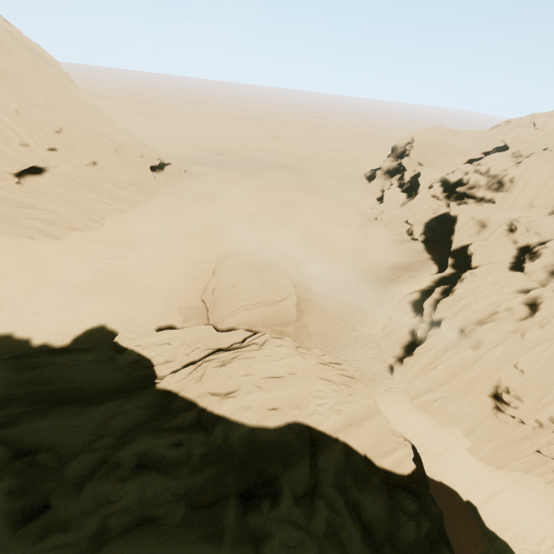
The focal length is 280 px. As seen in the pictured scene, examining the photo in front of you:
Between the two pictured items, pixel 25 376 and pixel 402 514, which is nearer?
pixel 402 514

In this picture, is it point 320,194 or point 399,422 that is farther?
point 320,194

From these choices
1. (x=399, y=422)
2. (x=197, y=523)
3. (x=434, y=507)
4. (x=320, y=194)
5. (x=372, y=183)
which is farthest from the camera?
(x=372, y=183)

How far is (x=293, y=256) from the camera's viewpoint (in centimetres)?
3550

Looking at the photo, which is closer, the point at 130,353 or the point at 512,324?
the point at 130,353

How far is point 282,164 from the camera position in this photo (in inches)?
2950

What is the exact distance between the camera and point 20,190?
26.8 metres

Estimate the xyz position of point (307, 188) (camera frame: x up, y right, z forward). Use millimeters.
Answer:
(17177, 5949, 53625)

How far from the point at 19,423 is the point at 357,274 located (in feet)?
112

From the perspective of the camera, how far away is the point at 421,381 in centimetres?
2305

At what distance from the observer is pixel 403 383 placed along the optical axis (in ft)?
77.0

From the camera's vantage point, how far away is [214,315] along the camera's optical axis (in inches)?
971

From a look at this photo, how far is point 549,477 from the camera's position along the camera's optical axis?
20.8m

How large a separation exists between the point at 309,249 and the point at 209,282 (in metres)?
15.9

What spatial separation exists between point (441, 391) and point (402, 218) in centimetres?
3544

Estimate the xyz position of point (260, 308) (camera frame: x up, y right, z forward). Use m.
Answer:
(-2.81, -1.50, 24.62)

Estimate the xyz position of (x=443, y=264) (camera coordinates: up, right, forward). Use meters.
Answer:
(1.69, 22.50, 37.41)

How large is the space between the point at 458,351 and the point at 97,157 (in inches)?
1690

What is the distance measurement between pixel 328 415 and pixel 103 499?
7.66 m

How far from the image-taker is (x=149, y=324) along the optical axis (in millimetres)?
24938

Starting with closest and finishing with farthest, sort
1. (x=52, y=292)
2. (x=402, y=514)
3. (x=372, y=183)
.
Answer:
1. (x=402, y=514)
2. (x=52, y=292)
3. (x=372, y=183)

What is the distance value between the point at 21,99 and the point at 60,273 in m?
18.5

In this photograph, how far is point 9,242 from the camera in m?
25.2
